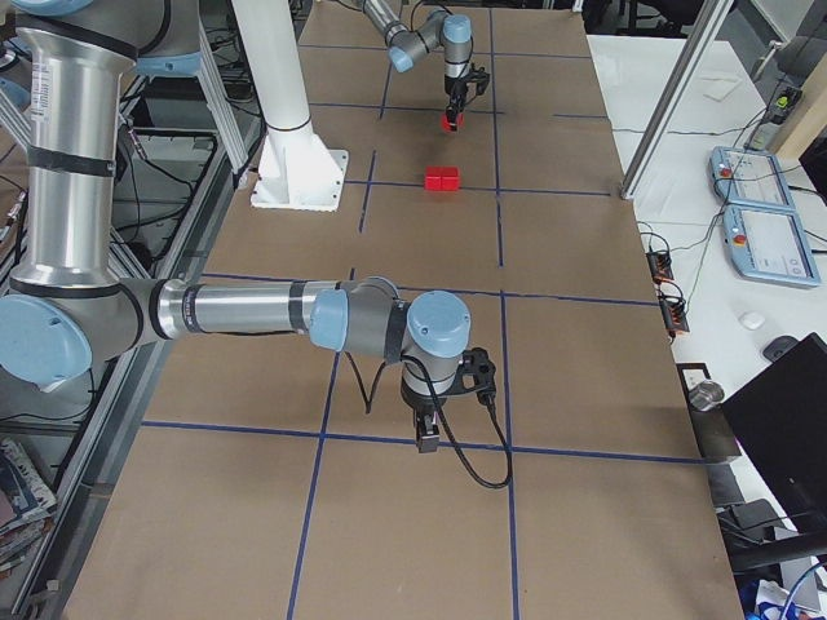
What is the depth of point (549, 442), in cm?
101.4
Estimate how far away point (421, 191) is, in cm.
145.5
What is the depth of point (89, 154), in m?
0.562
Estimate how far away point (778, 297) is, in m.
1.361
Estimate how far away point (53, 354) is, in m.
0.571
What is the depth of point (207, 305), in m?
0.713
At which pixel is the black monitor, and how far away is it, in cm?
(779, 417), 85.7 cm
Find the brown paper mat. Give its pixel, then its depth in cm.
(303, 486), 96.5 cm
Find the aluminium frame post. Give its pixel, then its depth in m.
(710, 20), 1.019 m
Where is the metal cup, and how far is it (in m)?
(704, 397), 1.085 m
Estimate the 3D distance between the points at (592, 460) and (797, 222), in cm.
113.6
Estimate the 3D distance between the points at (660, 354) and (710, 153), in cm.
99.5
